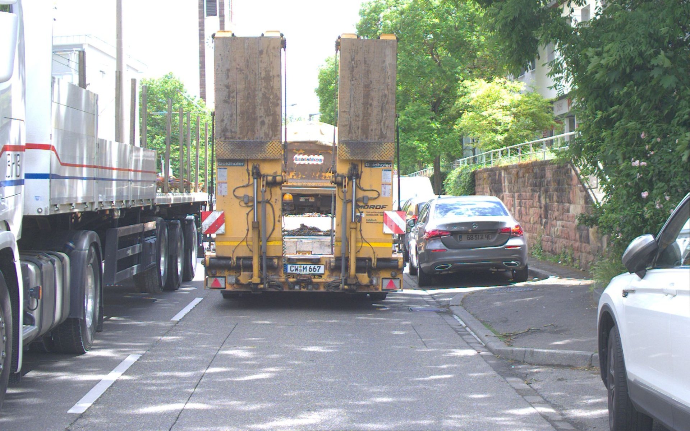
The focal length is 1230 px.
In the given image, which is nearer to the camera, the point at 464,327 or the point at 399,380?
the point at 399,380

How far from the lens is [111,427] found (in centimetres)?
814

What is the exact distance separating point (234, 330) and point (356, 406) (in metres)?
4.79

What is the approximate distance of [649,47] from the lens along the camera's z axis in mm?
12683

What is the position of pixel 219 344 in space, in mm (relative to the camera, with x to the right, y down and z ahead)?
(-1254, 1342, 12500)

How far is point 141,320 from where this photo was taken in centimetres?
1465

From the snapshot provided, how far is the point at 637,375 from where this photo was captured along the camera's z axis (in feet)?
22.8

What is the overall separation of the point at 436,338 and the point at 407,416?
469cm

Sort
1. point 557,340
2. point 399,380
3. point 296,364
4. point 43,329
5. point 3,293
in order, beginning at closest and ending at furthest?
point 3,293 < point 43,329 < point 399,380 < point 296,364 < point 557,340

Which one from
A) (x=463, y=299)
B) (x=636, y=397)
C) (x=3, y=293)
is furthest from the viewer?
(x=463, y=299)

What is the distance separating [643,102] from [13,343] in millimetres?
7309

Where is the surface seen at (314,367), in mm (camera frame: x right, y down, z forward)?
(-247, 1374, 10842)

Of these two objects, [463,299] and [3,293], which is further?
[463,299]

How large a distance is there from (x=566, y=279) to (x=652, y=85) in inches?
255

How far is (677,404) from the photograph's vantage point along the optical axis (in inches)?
236

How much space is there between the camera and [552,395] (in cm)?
944

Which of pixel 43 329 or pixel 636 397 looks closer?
pixel 636 397

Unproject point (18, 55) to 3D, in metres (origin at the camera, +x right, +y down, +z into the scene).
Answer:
(-1.92, -0.91, 7.30)

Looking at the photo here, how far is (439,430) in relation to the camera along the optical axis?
809 cm

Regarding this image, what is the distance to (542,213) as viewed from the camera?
2520 centimetres

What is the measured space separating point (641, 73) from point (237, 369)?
17.5 ft

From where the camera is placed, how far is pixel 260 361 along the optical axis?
37.0ft

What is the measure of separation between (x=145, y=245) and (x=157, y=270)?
382 millimetres
